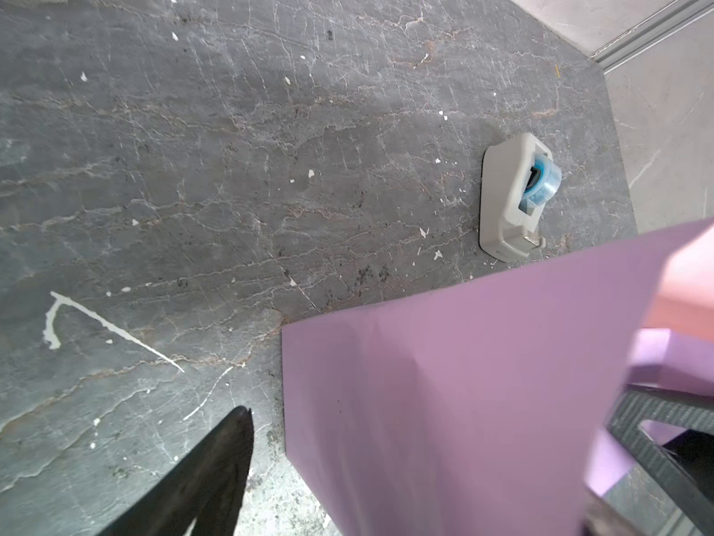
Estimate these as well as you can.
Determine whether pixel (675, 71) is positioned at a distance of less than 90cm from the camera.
Yes.
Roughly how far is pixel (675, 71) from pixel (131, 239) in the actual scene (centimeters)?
83.3cm.
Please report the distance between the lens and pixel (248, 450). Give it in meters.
0.097m.
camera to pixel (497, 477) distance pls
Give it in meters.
0.061m.
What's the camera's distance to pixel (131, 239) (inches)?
6.6in.
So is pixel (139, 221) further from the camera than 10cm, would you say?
Yes.
